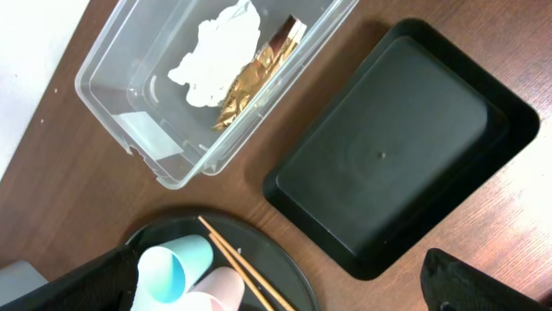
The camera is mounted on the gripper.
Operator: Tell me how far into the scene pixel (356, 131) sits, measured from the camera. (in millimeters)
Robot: Approx. 386 millimeters
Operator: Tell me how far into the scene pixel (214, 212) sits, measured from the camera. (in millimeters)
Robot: Approx. 458 millimeters
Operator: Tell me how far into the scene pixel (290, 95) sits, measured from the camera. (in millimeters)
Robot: Approx. 401 millimeters
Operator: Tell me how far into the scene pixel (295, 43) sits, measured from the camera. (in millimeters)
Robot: Approx. 355 millimeters
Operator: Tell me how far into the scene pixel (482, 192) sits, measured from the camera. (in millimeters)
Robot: Approx. 364 millimeters
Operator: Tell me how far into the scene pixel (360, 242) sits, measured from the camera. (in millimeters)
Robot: Approx. 410 millimeters
